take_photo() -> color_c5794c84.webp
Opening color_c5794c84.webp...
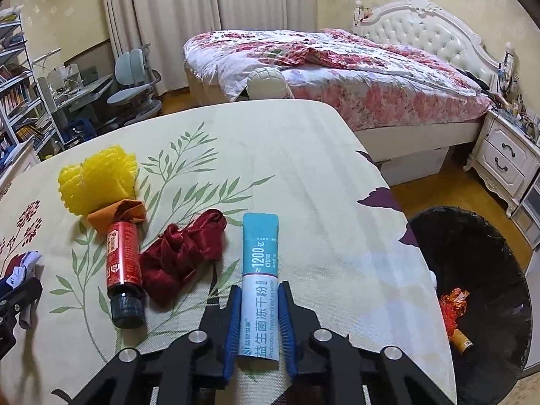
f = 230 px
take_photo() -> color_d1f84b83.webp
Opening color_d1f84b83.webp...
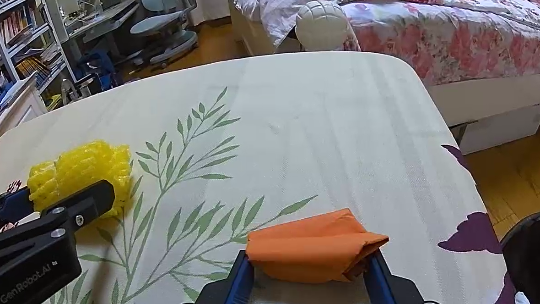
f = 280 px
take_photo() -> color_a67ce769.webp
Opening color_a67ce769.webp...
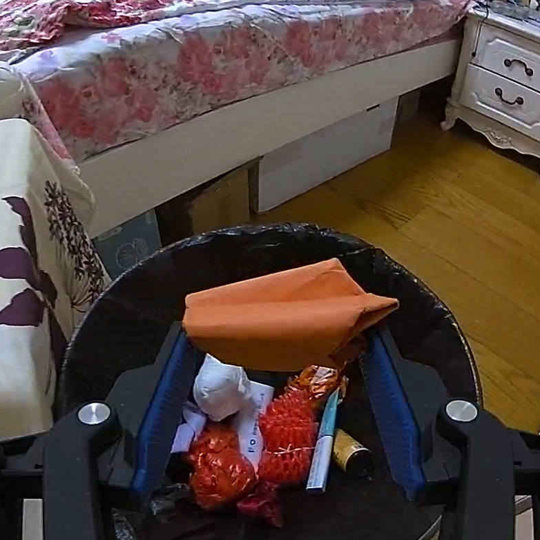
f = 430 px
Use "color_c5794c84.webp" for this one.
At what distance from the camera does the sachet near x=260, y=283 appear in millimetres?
121

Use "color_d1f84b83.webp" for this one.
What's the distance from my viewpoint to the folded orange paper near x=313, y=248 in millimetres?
106

